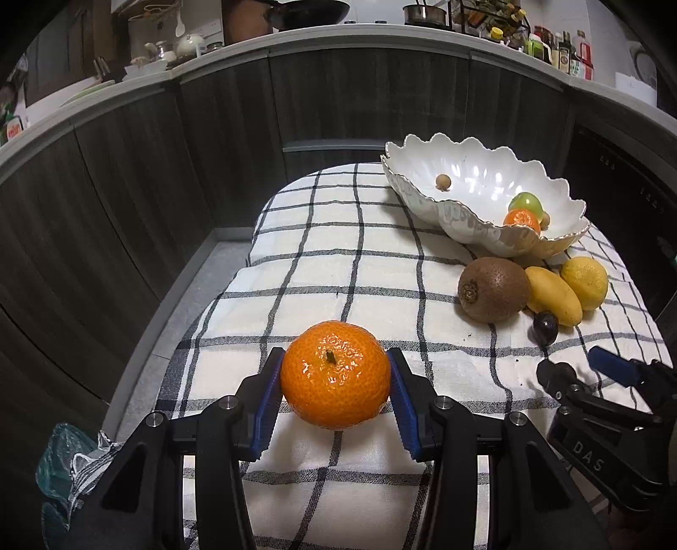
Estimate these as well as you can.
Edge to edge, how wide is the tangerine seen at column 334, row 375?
4.4 centimetres.
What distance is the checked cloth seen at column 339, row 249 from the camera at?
26.5 centimetres.
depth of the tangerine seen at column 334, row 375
9.0 centimetres.
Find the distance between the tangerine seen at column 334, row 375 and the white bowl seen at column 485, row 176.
42.2 centimetres.
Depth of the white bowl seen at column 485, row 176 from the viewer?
35.3 centimetres.
